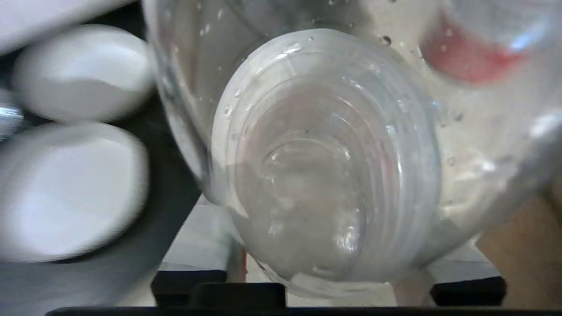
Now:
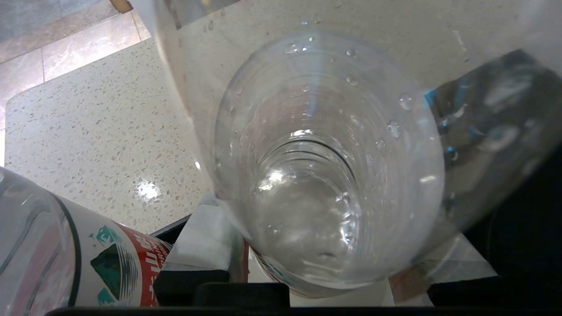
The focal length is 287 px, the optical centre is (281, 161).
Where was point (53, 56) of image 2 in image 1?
out of view
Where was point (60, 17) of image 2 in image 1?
out of view
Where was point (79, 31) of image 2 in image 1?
out of view
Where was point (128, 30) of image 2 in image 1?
out of view
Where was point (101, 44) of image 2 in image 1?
out of view
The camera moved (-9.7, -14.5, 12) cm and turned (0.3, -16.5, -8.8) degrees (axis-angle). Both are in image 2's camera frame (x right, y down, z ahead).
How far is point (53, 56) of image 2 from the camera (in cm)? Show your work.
In image 1: out of view, so can't triangulate
Depth by eye ≈ 191.8 cm
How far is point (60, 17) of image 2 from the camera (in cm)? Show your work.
In image 1: out of view, so can't triangulate
Depth by eye ≈ 215.4 cm
